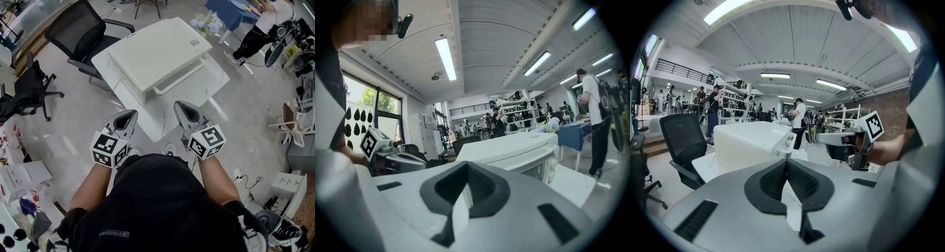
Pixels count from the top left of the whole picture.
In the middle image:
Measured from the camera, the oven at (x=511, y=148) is 0.219 m away.
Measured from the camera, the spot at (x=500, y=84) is 3.116 m away.
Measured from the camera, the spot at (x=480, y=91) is 3.203 m away.
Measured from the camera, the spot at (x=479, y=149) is 0.291 m away.
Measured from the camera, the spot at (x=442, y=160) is 1.340 m away.
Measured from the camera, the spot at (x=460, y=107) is 4.036 m away.
